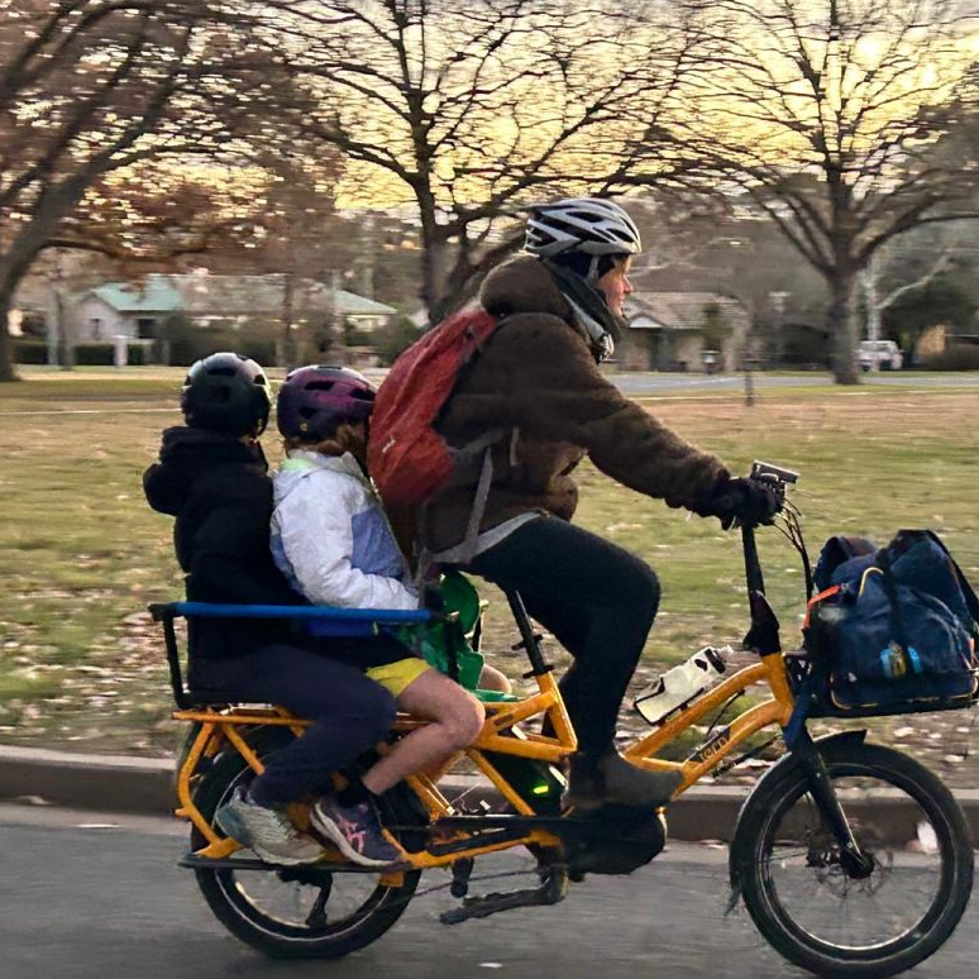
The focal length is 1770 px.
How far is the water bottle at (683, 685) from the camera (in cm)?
456.6
